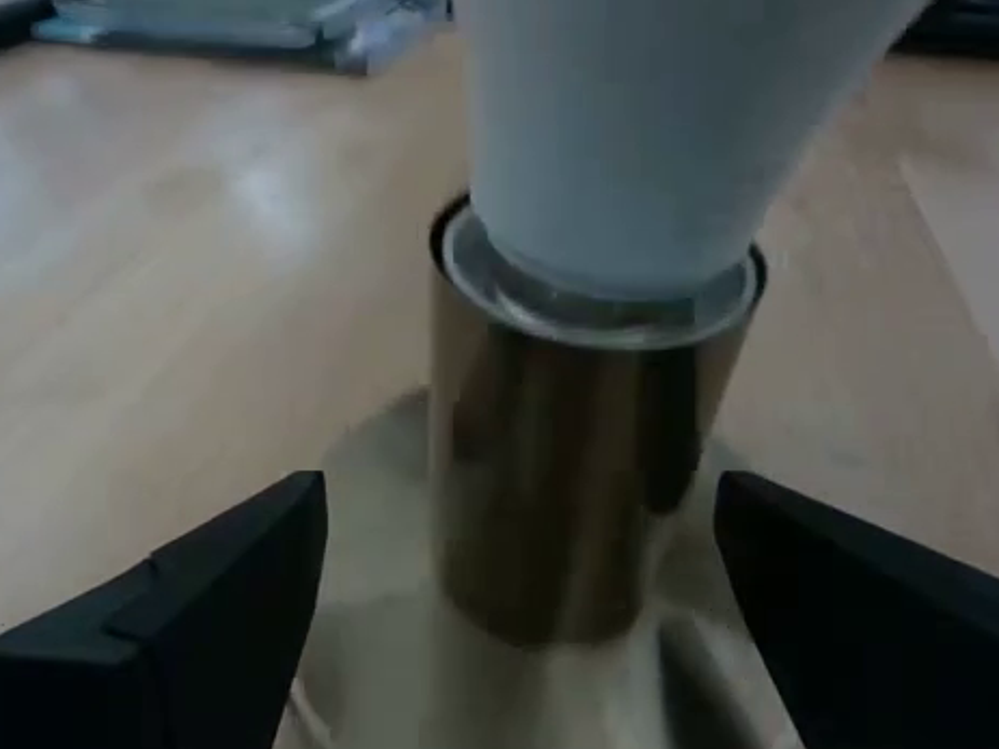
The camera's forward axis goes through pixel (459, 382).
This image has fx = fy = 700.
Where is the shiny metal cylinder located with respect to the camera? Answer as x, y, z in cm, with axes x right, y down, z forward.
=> 1.4, 0.0, 7.9
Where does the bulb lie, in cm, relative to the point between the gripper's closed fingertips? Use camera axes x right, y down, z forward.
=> 0.6, -4.3, -5.2
